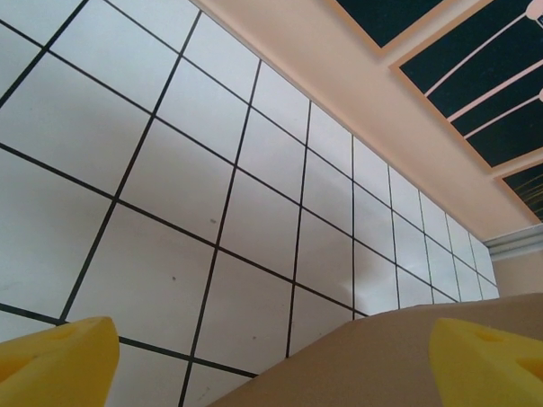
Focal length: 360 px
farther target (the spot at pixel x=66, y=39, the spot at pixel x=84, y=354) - the spot at pixel x=66, y=39
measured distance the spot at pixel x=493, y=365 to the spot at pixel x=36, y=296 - 10 in
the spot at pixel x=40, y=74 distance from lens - 11 in
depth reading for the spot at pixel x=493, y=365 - 3 in
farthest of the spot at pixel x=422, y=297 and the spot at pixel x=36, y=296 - the spot at pixel x=422, y=297
